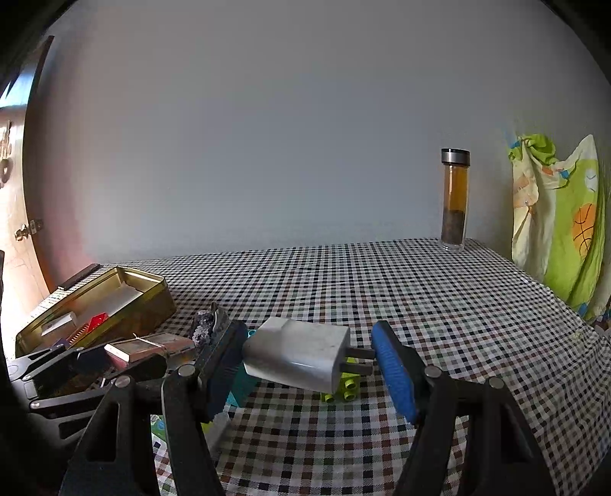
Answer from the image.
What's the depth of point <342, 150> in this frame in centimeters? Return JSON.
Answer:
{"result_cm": 43.1}
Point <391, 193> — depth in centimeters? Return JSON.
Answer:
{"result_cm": 46.3}
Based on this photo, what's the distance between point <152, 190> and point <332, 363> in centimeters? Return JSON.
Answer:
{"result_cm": 58.3}
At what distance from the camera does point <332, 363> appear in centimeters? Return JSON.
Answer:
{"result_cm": 9.1}
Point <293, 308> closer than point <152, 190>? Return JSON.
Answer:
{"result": true}
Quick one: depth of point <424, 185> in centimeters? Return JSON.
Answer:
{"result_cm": 45.2}
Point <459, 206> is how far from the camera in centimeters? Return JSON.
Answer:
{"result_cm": 39.4}
